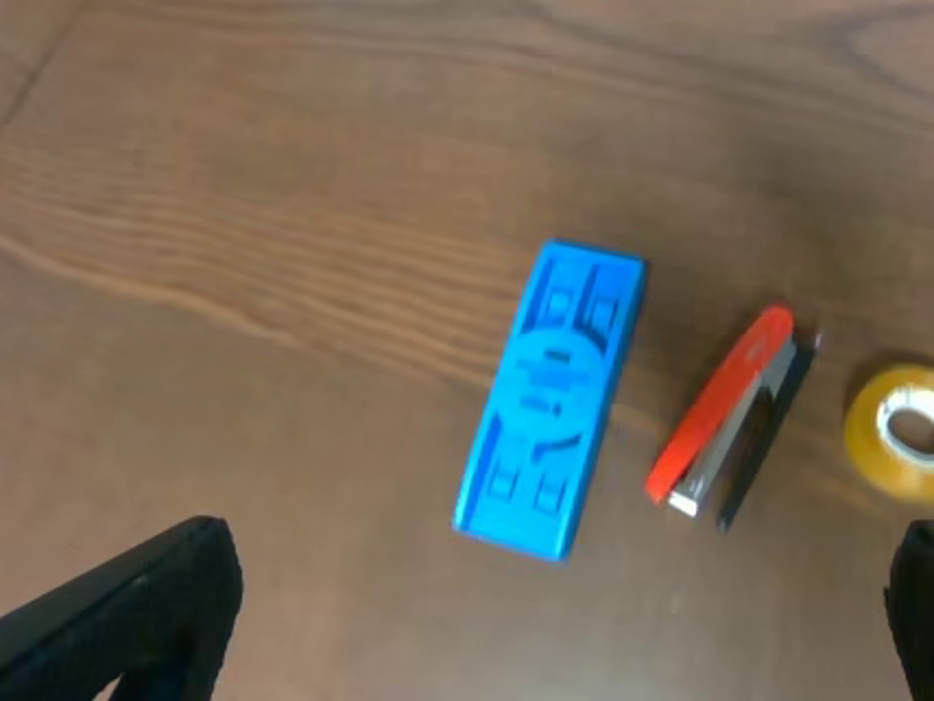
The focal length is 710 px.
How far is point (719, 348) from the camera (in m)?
0.34
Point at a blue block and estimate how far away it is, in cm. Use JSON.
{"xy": [540, 435], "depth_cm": 31.5}
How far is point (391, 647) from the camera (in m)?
0.31
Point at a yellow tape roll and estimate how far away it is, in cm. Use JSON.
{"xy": [917, 474], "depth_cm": 28.8}
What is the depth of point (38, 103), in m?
0.49
